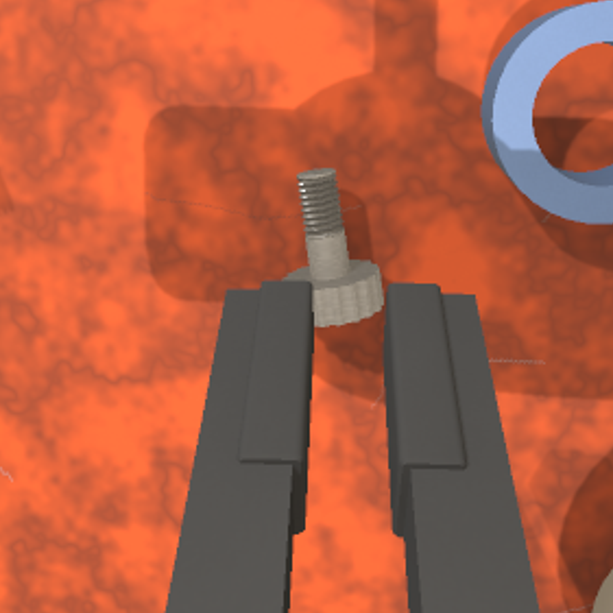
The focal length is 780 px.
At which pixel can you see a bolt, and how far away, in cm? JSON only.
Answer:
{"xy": [330, 260], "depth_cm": 18.6}

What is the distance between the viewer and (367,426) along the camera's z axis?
21.8 centimetres

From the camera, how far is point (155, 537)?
0.235 metres

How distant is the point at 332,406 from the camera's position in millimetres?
217

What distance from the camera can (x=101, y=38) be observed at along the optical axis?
0.620ft

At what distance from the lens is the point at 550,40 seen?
6.41 inches
